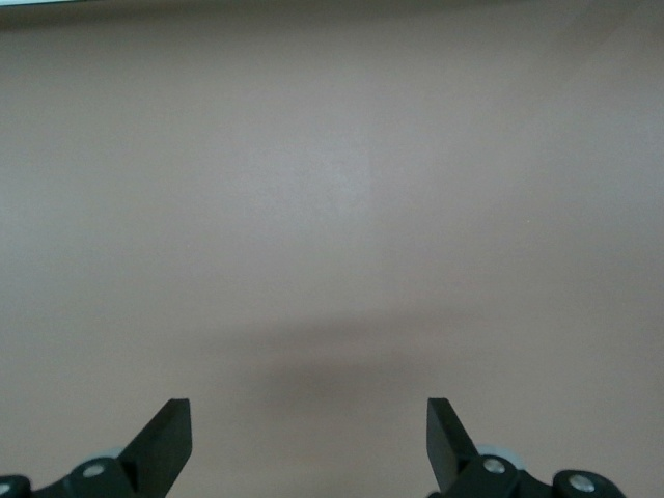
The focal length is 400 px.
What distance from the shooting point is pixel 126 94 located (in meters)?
0.561

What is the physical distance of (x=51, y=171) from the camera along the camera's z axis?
0.566 meters

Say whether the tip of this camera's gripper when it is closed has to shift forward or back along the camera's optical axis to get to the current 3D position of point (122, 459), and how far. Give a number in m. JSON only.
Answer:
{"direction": "back", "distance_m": 0.050}

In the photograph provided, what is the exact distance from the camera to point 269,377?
585mm

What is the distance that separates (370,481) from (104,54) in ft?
2.375

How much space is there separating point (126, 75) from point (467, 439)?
24.87 inches

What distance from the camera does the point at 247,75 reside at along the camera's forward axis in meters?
0.560

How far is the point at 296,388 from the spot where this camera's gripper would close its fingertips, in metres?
0.446

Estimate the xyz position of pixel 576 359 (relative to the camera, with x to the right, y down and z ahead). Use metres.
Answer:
(0.351, 0.154, 0.581)

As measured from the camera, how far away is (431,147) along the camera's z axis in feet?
1.855

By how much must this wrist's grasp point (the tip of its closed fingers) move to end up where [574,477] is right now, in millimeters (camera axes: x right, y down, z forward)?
(69, -7, -66)

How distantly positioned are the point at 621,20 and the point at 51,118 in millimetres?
810

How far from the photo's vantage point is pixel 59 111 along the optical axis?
0.562 metres

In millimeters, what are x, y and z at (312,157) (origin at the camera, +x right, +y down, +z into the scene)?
(-32, -136, 568)

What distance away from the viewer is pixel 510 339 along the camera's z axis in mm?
580

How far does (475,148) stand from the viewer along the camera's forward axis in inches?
22.13

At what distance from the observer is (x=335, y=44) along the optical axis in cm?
55.7

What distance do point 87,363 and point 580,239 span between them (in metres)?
0.737

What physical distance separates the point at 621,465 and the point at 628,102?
0.527m

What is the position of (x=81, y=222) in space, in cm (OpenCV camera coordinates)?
(-36.5, -4.5, 57.4)

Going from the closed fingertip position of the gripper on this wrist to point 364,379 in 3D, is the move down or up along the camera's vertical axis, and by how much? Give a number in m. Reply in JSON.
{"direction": "down", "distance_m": 0.121}

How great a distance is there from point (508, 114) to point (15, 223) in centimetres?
71.6
